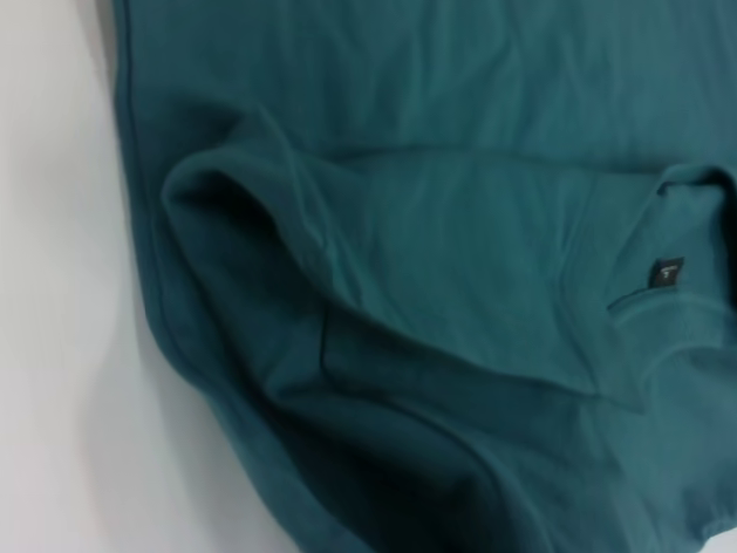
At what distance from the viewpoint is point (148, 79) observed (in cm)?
20.3

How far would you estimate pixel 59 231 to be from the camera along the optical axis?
0.586 feet

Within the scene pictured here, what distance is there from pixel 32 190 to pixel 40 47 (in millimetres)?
37

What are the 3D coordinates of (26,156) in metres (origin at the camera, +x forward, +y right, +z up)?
(0.175, -0.083, 0.029)

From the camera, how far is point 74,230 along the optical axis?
181 millimetres

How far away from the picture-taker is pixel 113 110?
0.630ft

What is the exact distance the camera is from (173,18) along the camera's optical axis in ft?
0.699

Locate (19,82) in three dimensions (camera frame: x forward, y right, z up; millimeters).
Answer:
(177, -86, 48)

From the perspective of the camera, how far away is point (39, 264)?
0.573 ft

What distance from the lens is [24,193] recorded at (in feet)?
0.571

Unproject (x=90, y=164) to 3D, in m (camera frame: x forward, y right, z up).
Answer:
(0.186, -0.072, 0.029)

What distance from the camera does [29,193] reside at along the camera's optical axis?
17.5 cm

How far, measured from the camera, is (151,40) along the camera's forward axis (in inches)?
8.13
